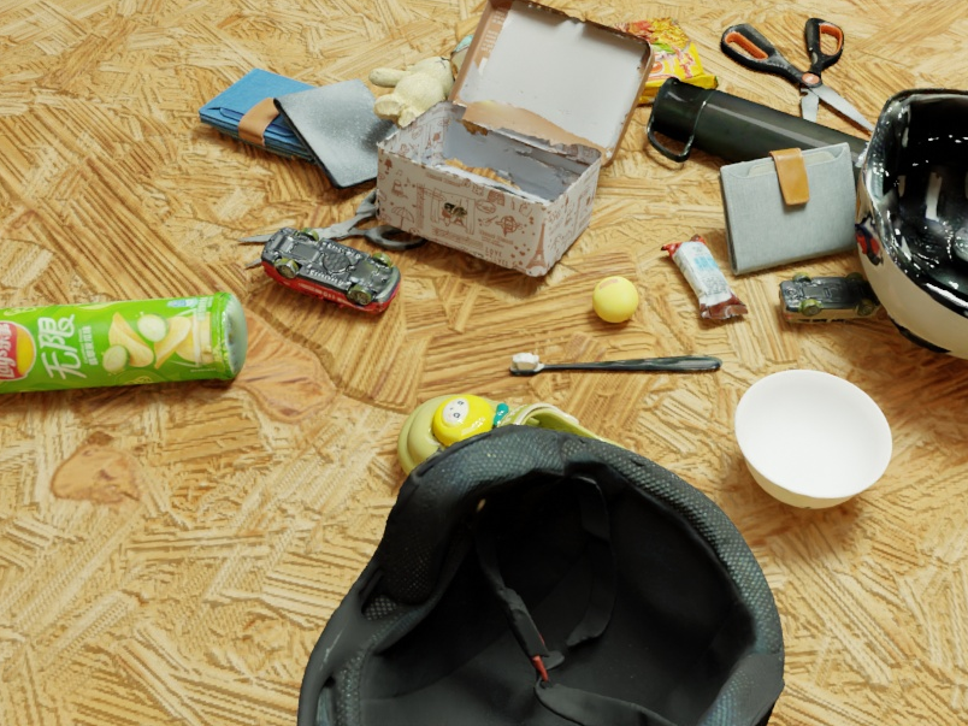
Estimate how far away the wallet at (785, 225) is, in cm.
102.3
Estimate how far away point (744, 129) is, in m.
1.073
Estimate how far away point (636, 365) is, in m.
0.925
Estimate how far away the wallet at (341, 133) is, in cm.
108.2
